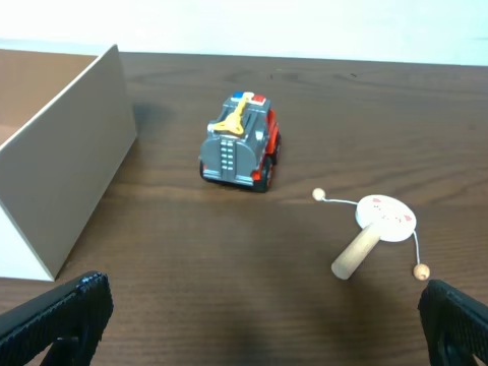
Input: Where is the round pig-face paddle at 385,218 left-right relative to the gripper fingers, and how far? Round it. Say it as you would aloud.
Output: Right ten centimetres
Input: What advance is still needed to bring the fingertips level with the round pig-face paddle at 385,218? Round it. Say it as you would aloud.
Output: Seventeen centimetres
